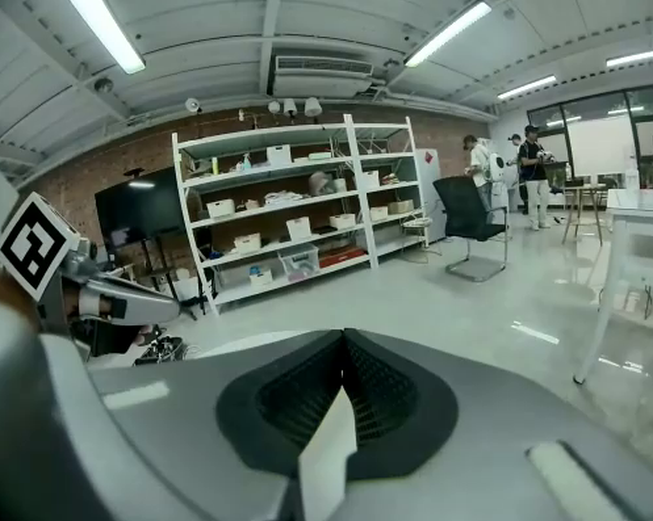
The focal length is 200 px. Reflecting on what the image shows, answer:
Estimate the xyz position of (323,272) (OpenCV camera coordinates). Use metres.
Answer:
(-0.030, 0.131, 2.207)

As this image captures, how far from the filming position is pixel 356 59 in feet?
5.752

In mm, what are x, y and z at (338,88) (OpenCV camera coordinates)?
(108, -2254, 2042)

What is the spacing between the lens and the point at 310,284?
2.351m

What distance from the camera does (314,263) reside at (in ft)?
6.883

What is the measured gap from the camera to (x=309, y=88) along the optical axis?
196.5cm

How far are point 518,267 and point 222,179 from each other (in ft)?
9.806

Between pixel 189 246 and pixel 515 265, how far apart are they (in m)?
3.648

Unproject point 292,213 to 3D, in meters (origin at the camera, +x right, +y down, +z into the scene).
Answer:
(-0.451, -0.608, 2.522)

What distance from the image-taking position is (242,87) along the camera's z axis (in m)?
1.979

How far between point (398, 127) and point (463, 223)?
1.563 metres

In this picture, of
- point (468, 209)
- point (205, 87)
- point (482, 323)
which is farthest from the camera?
point (205, 87)

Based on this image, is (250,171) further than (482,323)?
Yes

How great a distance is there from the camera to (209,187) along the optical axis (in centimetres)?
195.7

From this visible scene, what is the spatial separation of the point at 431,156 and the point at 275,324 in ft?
9.453

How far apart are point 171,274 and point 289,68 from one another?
2.832 meters

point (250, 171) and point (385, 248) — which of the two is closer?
point (250, 171)

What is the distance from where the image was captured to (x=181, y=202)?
1.653 meters

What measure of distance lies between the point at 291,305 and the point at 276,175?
149.7cm

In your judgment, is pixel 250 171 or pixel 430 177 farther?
pixel 430 177

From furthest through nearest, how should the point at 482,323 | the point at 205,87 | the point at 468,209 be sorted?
the point at 205,87 > the point at 468,209 > the point at 482,323

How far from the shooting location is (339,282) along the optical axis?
221.2 centimetres

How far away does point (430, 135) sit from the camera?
2.892 metres
